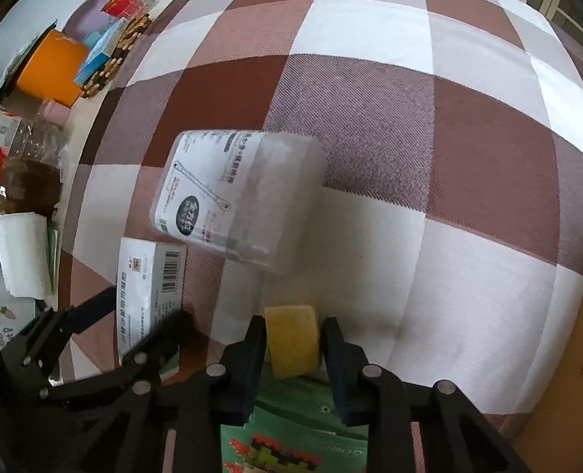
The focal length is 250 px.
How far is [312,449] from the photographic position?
0.075m

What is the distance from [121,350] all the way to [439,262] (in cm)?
20.2

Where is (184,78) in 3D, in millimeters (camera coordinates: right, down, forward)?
(-96, -144, 175)

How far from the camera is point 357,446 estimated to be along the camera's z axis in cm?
7.1

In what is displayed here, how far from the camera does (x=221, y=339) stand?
137mm

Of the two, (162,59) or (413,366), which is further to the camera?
(162,59)

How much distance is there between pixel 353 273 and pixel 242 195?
65mm

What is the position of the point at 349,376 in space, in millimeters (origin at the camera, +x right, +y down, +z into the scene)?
(20, 48, 74)

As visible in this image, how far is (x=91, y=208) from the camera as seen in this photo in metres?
0.193

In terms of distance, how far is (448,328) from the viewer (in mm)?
102

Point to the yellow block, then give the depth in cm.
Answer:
(294, 340), 10.3 cm

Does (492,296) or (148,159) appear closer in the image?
(492,296)

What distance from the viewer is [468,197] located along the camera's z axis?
10.8 cm

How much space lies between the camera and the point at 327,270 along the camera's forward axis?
0.409ft

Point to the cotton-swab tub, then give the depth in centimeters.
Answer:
[241, 200], 11.2 centimeters

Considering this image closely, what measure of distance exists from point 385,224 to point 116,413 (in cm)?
13.6

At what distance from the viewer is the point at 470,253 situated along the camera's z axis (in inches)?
4.10

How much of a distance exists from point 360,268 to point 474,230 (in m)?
0.067

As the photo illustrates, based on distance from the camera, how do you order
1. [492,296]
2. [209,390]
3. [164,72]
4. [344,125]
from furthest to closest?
[164,72] → [344,125] → [492,296] → [209,390]
